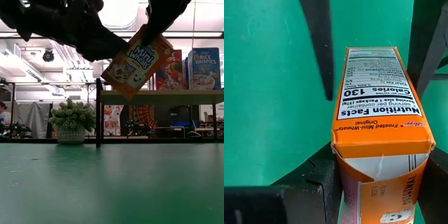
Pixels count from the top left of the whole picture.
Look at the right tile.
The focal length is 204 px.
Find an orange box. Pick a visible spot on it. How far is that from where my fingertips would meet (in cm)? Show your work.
Where the fingertips would meet: pixel (381, 146), depth ≈ 10.9 cm
Orange box: pixel (378, 118), depth ≈ 7.5 cm
Ahead = object depth − fingertip depth = 7.5 − 10.9 = -3.4 cm
Right of the fingertips ≈ -0.5 cm
Down from the fingertips ≈ -1.6 cm
Total distance = √(ahead² + right² + down²) = √((-3.4)² + (-0.5)² + (-1.6)²) = 3.8 cm
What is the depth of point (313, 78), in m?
0.298
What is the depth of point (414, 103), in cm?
8.4
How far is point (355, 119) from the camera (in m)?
0.075
